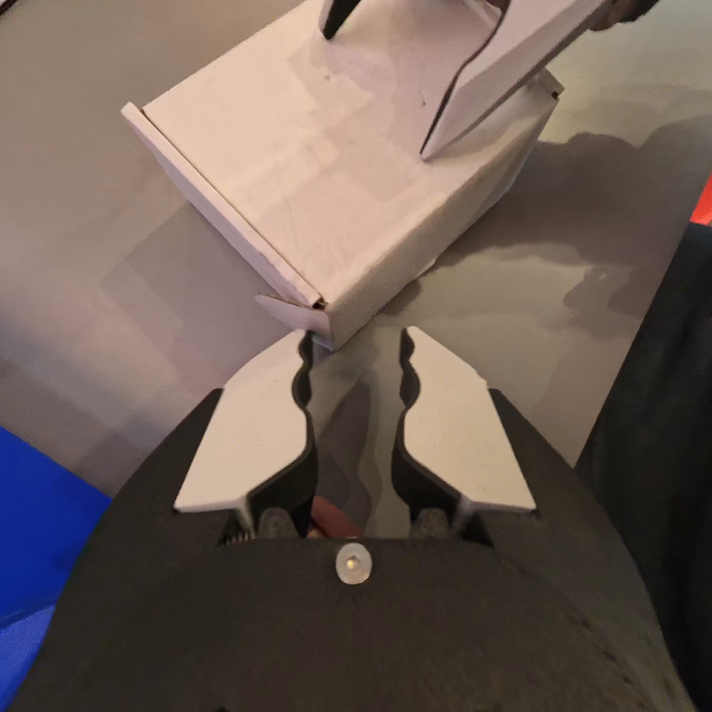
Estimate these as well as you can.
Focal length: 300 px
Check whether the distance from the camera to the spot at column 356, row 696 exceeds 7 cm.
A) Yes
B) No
B
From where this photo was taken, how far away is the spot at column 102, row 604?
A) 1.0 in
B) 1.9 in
B
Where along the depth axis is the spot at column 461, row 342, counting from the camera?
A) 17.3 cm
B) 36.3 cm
A
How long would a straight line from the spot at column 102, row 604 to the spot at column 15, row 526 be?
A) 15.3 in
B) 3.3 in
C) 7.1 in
B
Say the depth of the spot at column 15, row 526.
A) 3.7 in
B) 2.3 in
A
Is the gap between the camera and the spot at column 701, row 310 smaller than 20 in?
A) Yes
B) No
A
